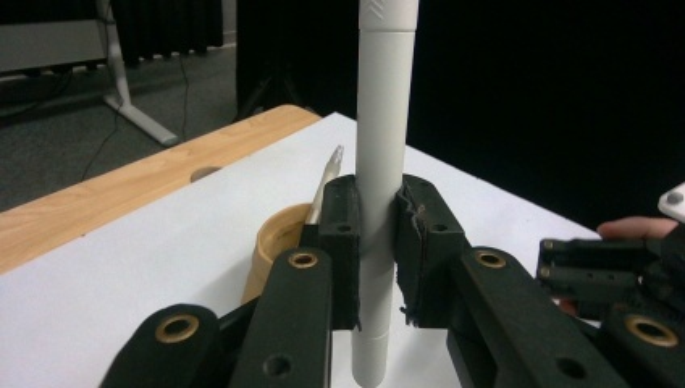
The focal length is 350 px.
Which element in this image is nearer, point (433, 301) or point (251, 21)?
point (433, 301)

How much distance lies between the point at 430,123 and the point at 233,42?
2.22 meters

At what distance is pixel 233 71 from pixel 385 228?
7.824 ft

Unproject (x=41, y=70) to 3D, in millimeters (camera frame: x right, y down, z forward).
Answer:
(-1461, -602, 1689)

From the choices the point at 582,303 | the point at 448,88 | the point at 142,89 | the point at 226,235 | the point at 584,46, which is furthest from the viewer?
the point at 142,89

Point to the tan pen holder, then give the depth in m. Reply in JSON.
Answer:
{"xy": [275, 243], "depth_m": 0.267}

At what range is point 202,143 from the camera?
48.4 cm

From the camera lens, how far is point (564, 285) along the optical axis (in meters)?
0.21

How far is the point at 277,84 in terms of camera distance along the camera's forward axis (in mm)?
1404

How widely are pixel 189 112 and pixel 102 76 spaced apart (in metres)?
0.57

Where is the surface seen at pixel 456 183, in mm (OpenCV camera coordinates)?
(158, -15, 485)

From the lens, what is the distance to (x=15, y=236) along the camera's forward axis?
0.32 m

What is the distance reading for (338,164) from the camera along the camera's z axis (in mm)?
270

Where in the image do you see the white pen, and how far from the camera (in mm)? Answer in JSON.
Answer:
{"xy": [380, 146], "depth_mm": 92}

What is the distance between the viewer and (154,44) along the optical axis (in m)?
2.07

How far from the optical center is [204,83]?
2018mm

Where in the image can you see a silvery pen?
[327, 178]

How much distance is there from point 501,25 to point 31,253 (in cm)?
82.2

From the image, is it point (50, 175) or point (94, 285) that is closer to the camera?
point (94, 285)

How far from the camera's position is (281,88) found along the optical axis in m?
1.41
